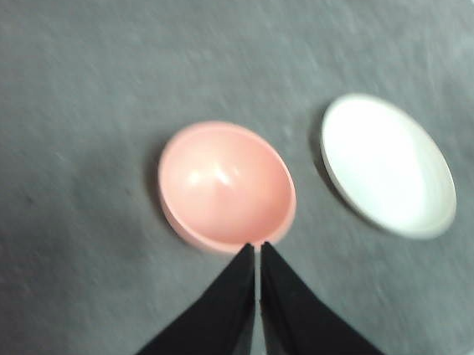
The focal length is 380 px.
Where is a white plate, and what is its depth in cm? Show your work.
Location: (384, 164)
Edge pixels: (328, 108), (447, 227)
Apparent size = √((447 − 328)² + (227 − 108)²) = 168 px
Actual size ≈ 20.5 cm
Depth = focal length × actual size ÷ apparent size = 380 × 20.5 ÷ 168 = 46.4 cm
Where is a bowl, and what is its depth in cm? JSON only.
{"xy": [227, 187], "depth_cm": 37.2}
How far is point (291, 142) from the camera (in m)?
0.45
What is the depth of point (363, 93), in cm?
57.1
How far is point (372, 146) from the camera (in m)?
0.50
